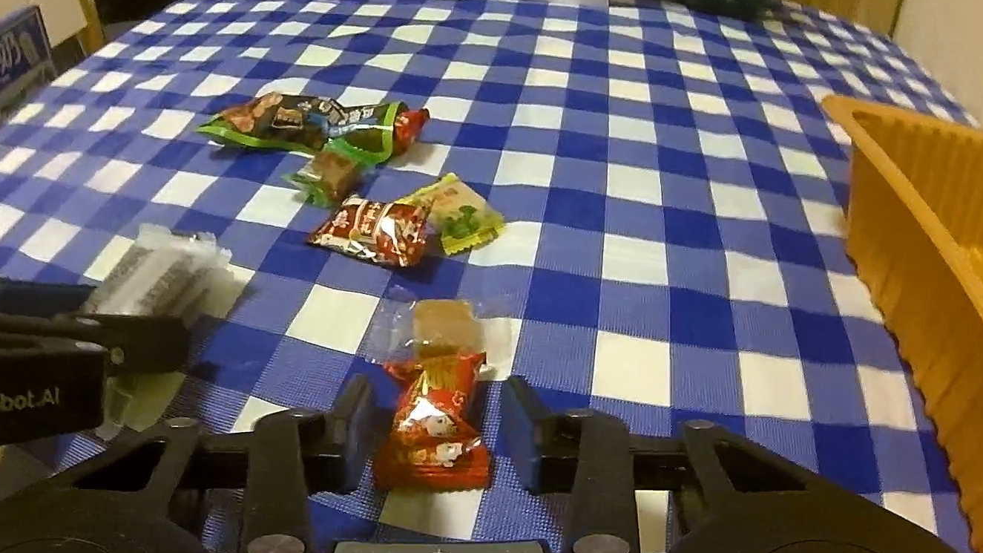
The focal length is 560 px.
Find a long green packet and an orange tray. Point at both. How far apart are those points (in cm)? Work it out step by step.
Long green packet: pixel (276, 122), depth: about 27.1 cm
Orange tray: pixel (906, 215), depth: about 14.7 cm
Offset across the image: about 25.7 cm
Depth offset = 27.1 - 14.7 = 12.4 cm
Distance = sqrt(offset across the image^2 + depth offset^2) = sqrt(25.7^2 + 12.4^2) = 28.5 cm
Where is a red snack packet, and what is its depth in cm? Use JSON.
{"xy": [432, 447], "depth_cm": 14.8}
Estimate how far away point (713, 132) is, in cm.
29.0
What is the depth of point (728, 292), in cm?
19.7
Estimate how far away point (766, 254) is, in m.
0.213
